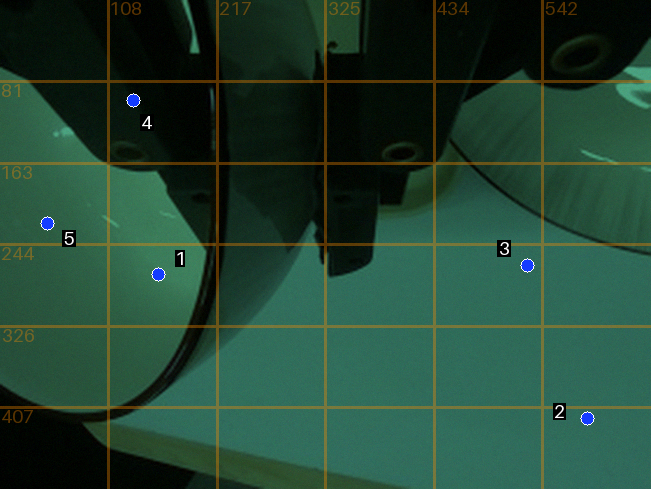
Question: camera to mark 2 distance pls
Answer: 0.251 m.

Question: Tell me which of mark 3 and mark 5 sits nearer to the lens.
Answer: Mark 5.

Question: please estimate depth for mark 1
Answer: 0.174 m.

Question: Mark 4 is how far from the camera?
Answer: 0.063 m.

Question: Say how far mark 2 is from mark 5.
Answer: 0.260 m.

